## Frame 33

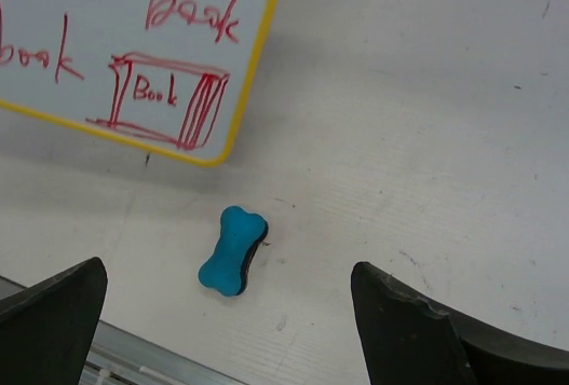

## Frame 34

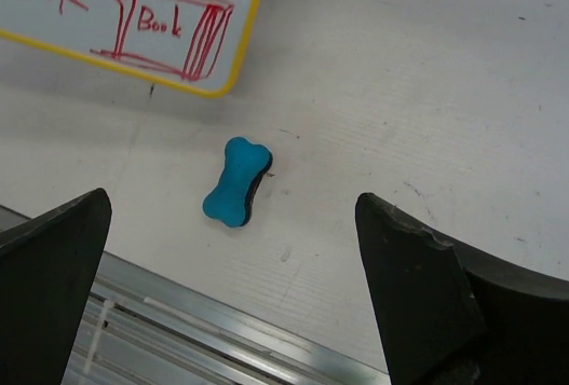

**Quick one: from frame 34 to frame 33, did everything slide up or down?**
down

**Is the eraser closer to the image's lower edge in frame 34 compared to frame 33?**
no

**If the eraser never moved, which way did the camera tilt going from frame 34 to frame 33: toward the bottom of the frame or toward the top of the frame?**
toward the top of the frame

